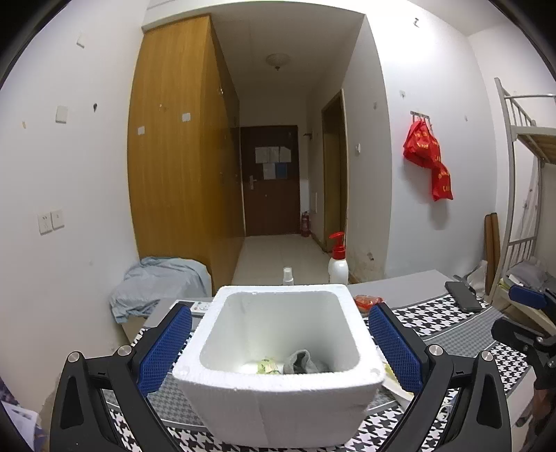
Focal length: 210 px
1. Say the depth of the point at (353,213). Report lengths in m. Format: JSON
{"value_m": 1.99}
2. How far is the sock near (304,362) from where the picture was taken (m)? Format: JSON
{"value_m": 0.26}
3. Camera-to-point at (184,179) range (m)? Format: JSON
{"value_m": 1.28}
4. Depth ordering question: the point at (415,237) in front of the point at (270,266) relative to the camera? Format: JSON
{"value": true}
